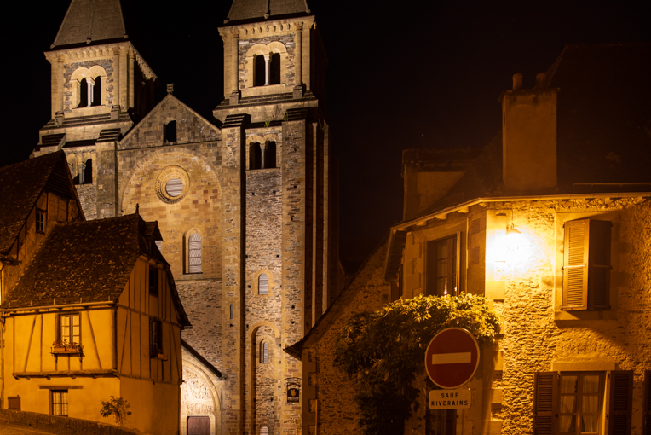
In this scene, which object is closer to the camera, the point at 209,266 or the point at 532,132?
the point at 532,132

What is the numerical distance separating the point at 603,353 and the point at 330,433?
7.99 metres

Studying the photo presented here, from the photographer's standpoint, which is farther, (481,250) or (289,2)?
(289,2)

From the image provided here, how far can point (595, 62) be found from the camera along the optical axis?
17795mm

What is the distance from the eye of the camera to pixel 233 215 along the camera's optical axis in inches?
1659

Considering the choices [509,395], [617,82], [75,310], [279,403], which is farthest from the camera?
[279,403]

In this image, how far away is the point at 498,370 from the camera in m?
14.4

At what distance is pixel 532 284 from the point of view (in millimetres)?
14522

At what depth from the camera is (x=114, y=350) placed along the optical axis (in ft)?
77.1

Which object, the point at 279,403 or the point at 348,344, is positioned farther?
the point at 279,403

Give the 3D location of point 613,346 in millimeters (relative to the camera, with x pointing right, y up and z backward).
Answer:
(4944, -2242, -14464)

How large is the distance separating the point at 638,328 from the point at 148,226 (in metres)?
17.9

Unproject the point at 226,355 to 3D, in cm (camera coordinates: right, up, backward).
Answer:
(-514, -712, -4104)

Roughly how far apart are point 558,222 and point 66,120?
38.6m

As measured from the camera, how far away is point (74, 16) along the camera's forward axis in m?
50.1

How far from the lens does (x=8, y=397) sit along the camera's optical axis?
2443cm

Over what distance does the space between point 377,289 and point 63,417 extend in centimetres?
883

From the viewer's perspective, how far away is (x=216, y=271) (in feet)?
140

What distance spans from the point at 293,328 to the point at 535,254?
26.9 metres

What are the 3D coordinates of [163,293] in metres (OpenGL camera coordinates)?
(-5.85, -2.75, -28.41)

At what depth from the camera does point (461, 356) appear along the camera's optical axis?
805 centimetres

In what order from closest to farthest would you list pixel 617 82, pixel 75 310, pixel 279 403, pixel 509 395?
pixel 509 395
pixel 617 82
pixel 75 310
pixel 279 403

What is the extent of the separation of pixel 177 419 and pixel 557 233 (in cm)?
1886
